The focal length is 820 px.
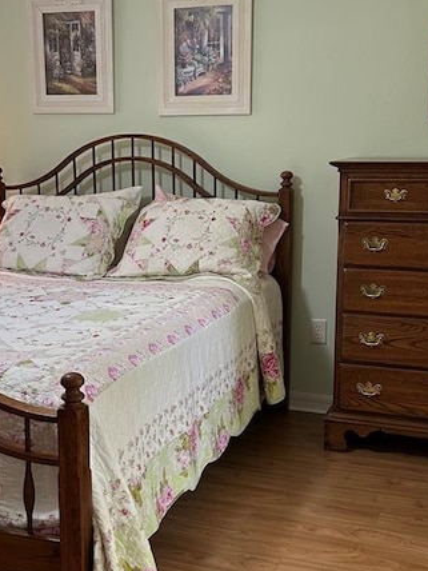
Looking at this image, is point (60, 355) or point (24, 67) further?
point (24, 67)

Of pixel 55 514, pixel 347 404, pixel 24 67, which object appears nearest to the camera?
pixel 55 514

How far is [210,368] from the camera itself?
2950 mm

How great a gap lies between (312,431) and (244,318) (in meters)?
0.73

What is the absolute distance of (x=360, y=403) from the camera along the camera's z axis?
3443mm

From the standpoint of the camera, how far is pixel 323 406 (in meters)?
3.98

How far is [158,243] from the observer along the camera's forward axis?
3.64 metres

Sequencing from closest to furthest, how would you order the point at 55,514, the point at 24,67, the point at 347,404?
the point at 55,514
the point at 347,404
the point at 24,67

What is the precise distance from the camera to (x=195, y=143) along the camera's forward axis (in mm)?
4004

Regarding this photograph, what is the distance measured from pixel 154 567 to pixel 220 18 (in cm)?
262

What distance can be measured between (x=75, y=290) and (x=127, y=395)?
114 cm

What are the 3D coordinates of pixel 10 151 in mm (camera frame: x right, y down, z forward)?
(-1078, -706, 4343)

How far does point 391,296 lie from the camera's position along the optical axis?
3.33 metres

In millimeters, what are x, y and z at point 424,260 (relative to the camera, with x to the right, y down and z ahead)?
(826, -95, 3269)

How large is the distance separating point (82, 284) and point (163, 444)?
3.75 ft

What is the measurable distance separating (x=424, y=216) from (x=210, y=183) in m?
1.15

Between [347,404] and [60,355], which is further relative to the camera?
[347,404]

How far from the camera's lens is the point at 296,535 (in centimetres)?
277

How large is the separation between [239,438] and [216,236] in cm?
90

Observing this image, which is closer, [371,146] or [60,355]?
[60,355]

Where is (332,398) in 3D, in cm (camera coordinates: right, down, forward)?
(55, 53, 384)

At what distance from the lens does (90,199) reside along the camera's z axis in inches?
153

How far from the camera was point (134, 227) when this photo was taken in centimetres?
382
